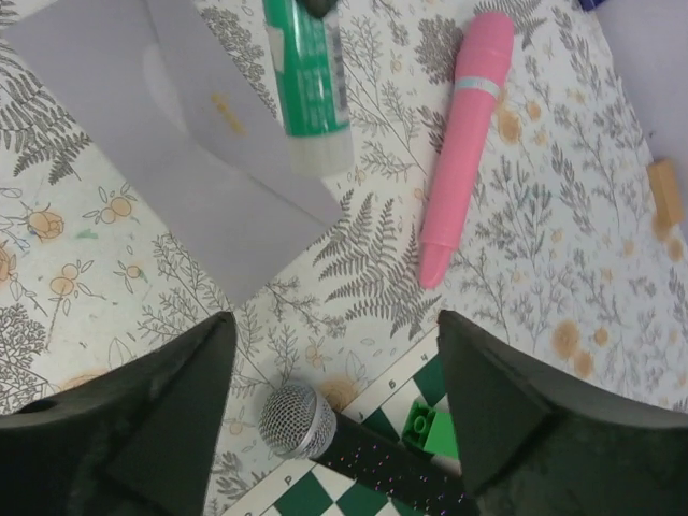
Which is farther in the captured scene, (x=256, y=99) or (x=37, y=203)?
(x=256, y=99)

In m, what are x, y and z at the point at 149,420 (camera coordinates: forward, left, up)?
(0.081, 0.034, -0.029)

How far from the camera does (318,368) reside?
360mm

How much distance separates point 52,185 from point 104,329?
9.5 centimetres

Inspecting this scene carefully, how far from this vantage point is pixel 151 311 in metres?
0.31

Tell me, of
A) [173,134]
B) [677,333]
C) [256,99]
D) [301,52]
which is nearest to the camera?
[301,52]

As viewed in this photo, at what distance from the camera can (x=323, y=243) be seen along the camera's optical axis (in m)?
0.36

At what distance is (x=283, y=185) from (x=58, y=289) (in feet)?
0.54

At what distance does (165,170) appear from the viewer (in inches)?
12.19

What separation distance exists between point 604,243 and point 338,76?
474mm

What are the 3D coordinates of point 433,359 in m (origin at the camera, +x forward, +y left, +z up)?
(0.405, -0.078, -0.089)

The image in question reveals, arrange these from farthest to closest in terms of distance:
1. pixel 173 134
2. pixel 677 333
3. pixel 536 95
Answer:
1. pixel 677 333
2. pixel 536 95
3. pixel 173 134

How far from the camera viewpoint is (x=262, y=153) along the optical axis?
0.34 m

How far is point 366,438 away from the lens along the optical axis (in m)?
0.34

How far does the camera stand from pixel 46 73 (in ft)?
0.92

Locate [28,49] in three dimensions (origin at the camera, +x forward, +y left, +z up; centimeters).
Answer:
(27.6, 19.0, 12.5)

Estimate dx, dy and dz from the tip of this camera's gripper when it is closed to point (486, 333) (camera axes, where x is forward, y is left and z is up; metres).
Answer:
(-0.033, -0.038, 0.001)

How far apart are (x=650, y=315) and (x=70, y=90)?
0.61 metres

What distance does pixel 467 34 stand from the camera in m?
0.40

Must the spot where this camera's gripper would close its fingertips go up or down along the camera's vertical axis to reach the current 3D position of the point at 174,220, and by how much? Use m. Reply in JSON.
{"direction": "up", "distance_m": 0.045}

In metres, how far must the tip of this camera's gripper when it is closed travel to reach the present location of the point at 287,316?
0.20

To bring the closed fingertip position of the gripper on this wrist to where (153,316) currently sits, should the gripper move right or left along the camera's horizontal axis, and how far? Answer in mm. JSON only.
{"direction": "left", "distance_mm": 125}

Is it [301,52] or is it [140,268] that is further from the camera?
[140,268]

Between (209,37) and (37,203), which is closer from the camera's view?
(37,203)

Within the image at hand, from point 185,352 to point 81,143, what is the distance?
24.4 cm

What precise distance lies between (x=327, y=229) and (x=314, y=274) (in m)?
0.04

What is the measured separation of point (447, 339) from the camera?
0.13 metres
